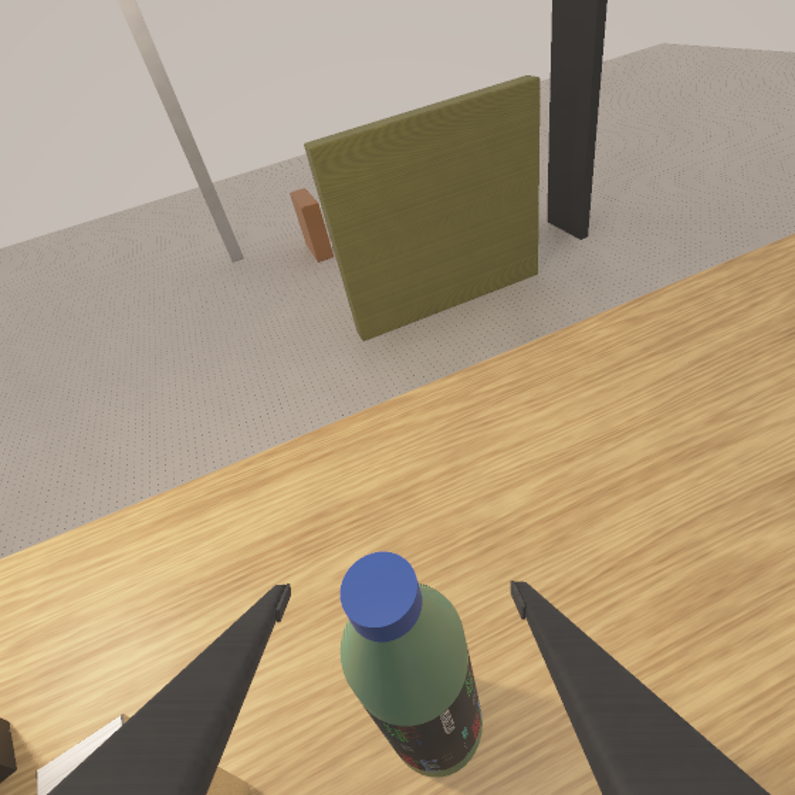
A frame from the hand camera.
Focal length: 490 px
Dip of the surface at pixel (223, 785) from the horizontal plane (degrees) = 90
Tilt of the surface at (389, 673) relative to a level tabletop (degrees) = 65
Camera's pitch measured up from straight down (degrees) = 48
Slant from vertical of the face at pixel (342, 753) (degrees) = 90
